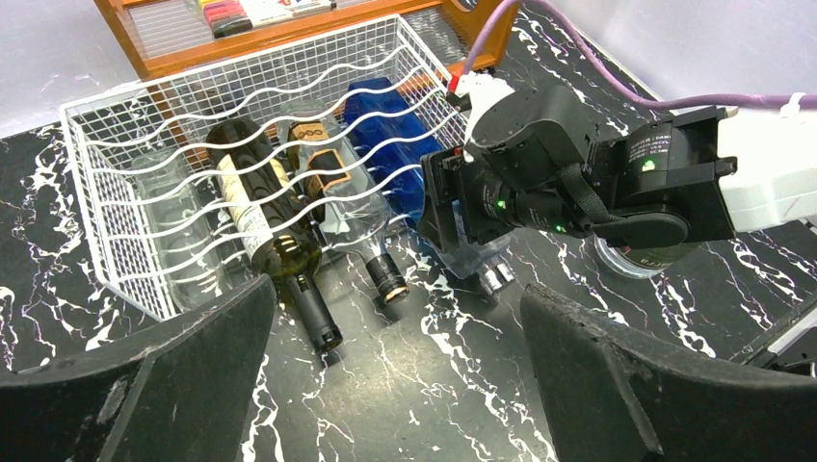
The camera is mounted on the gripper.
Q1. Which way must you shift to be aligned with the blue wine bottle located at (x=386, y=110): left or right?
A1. With the gripper as reference, the blue wine bottle located at (x=386, y=110) sits to the left.

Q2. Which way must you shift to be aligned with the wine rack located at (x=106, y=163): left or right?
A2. With the gripper as reference, the wine rack located at (x=106, y=163) sits to the left.

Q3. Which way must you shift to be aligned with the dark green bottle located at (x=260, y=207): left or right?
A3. With the gripper as reference, the dark green bottle located at (x=260, y=207) sits to the left.

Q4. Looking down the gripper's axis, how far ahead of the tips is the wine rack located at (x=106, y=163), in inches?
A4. Moving straight along its axis, the tool tip reaches the level of the wine rack located at (x=106, y=163) after 9.3 in.

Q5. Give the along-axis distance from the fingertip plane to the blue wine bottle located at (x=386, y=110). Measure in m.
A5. Projected onto the approach axis, the distance from the fingertips to the blue wine bottle located at (x=386, y=110) comes to 0.356 m.

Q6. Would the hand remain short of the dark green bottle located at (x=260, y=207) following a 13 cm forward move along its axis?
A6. yes

